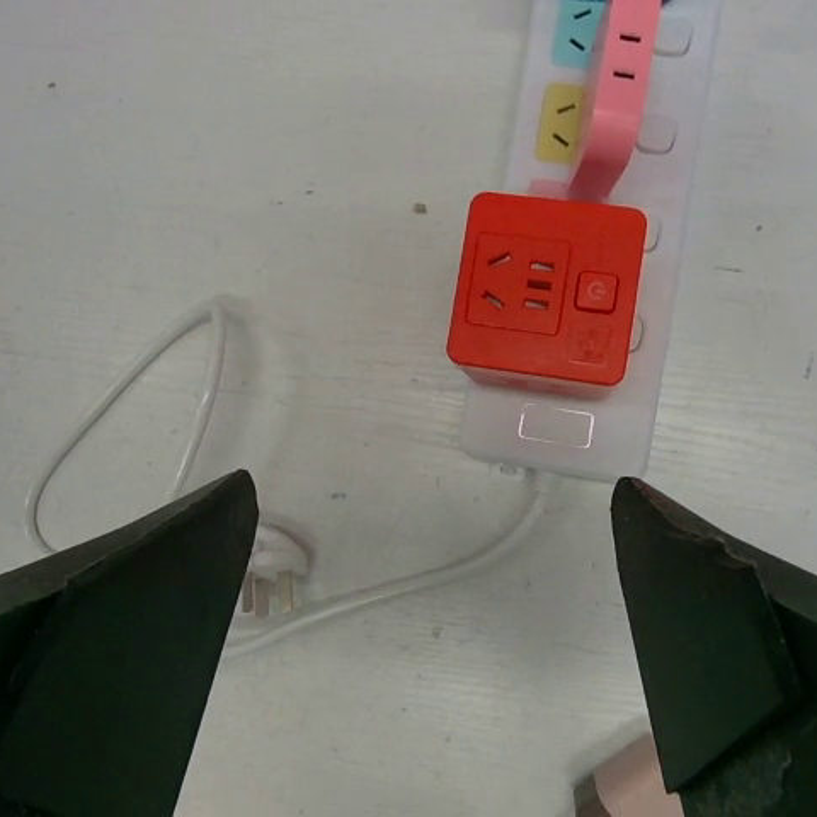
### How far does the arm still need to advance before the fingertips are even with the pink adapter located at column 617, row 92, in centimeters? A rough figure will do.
About 14 centimeters

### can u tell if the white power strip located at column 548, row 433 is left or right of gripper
Right

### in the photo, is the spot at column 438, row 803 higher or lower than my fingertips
Lower

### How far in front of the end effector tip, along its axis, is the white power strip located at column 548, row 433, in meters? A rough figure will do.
About 0.09 meters

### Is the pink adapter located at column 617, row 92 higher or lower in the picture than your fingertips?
Higher

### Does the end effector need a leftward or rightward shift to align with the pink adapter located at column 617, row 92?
Right

